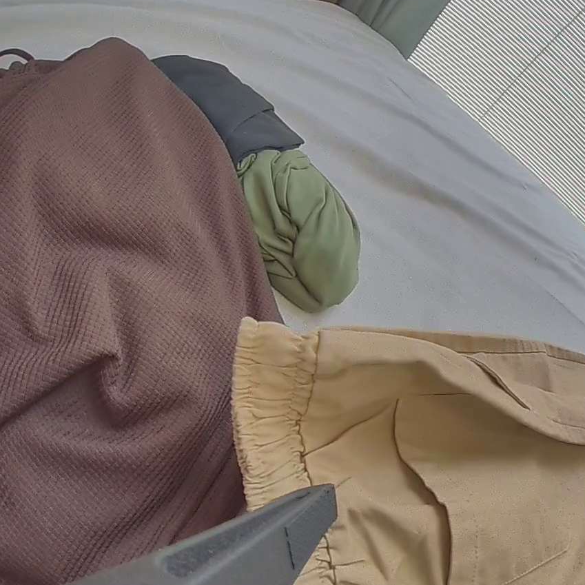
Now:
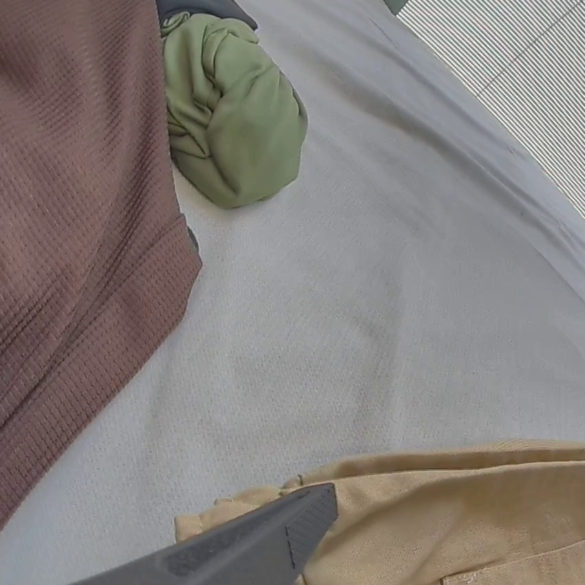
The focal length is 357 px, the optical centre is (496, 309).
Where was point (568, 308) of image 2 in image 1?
[582, 338]
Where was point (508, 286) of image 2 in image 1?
[527, 330]
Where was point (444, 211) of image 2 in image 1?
[470, 272]
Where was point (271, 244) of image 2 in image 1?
hidden
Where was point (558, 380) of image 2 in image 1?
hidden
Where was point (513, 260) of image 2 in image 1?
[532, 303]
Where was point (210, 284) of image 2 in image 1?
hidden
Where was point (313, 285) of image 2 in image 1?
hidden
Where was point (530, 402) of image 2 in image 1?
hidden
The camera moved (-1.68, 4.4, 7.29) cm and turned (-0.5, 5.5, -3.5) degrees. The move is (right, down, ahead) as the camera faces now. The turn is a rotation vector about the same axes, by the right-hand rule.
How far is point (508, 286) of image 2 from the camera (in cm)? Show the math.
Match in image 1: (527, 330)
Lens distortion: small
With the camera's turn undone = (527, 330) rotated by (0.5, -5.5, 3.5) degrees = (491, 328)
Disparity in y = 328 - 286 = 42 px
Pixels from centre = 328 - 309 = 19 px
Depth = (focal length · move down - pixels from centre · move ahead) / disparity = (357 · 4.4 - 19 · 7.29) / 42 = (1570.8 - 138.51) / 42 = 1432.29 / 42 = 34.1 cm
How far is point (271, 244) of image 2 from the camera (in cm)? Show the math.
Match in image 1: hidden, so can't triangulate
Depth by eye ≈ 16.3 cm
